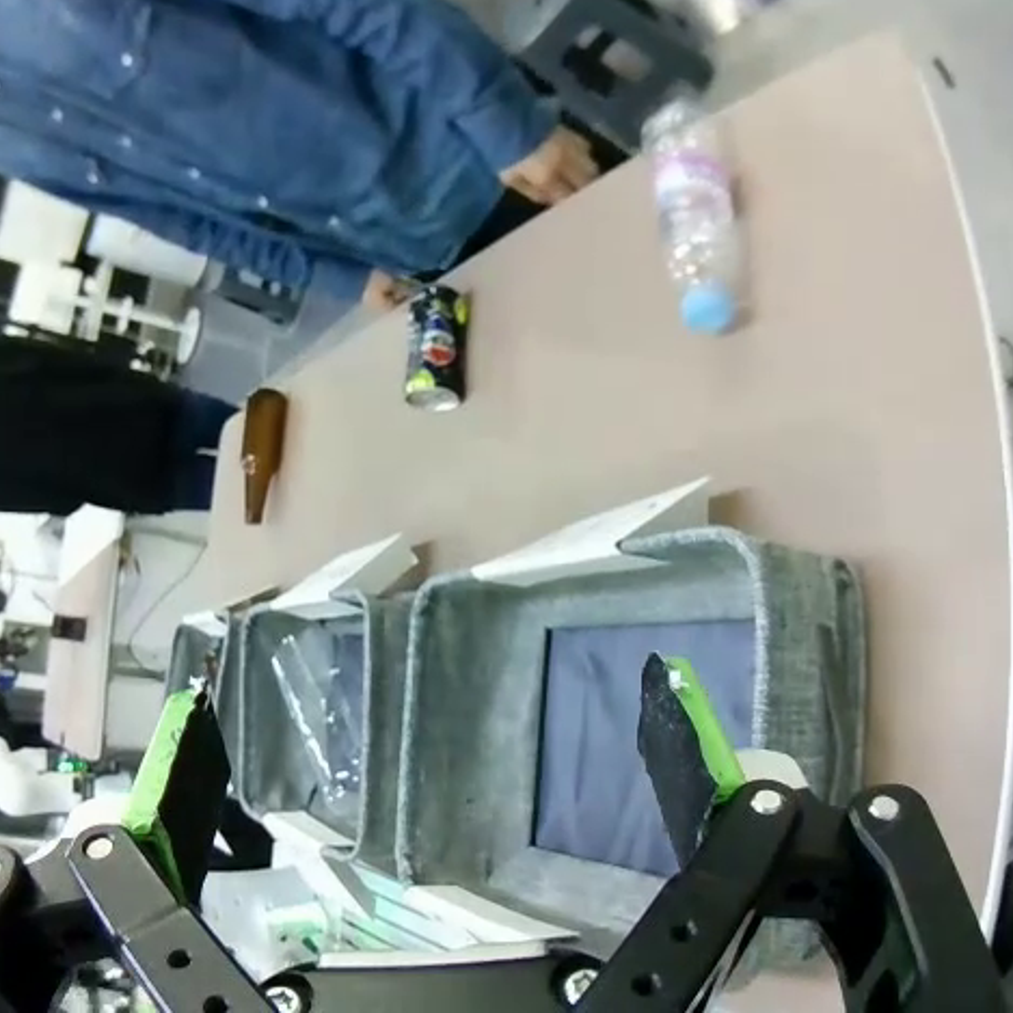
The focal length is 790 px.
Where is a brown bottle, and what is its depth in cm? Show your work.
Position in the image: (262, 458)
Endpoints: (251, 524), (268, 389)
Size in the image = √((268 − 251)² + (524 − 389)²) = 136 px
Real size ≈ 19.3 cm
Distance = focal length × real size / size in the image = 790 × 19.3 / 136 = 112.1 cm
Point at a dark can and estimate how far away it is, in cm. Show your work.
Position in the image: (439, 350)
Endpoints: (435, 411), (439, 286)
Size in the image = √((439 − 435)² + (411 − 286)²) = 125 px
Real size ≈ 12.0 cm
Distance = focal length × real size / size in the image = 790 × 12.0 / 125 = 75.8 cm
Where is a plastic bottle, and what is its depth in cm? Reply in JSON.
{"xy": [690, 217], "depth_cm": 46.2}
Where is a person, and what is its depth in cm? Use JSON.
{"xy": [249, 106], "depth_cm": 64.5}
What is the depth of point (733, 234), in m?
0.472
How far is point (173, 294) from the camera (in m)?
5.227
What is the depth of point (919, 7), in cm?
105.7
